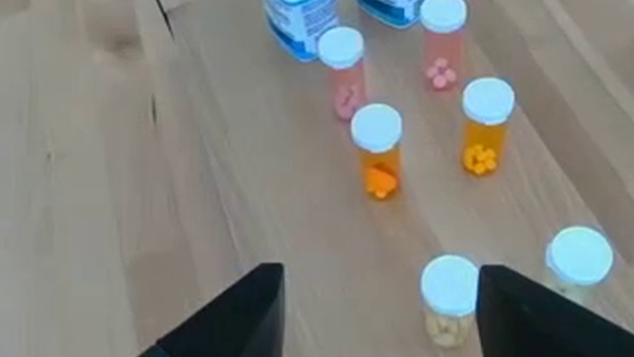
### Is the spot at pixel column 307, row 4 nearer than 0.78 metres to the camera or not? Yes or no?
Yes.

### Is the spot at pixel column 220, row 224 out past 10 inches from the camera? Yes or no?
Yes.

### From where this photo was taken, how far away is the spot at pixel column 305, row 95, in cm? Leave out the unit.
43.4

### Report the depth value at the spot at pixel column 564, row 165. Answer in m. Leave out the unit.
0.426

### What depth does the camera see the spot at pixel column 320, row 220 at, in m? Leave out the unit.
0.379

